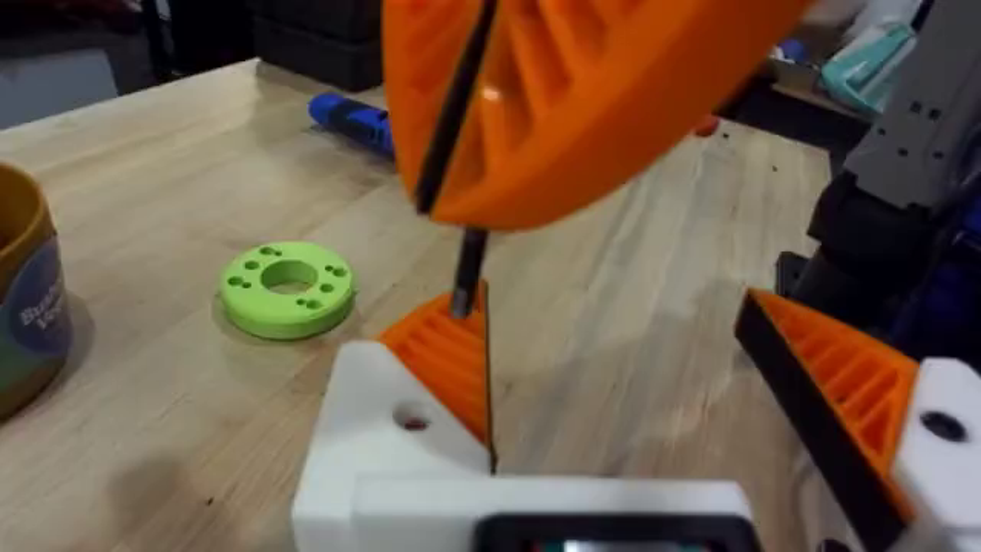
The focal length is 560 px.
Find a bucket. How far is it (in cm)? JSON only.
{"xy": [28, 292], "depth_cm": 27.1}
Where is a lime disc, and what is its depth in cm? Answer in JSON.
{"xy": [287, 289], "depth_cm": 40.8}
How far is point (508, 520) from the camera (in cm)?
9.2
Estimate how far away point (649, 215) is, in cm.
59.8
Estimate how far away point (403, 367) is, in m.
0.124
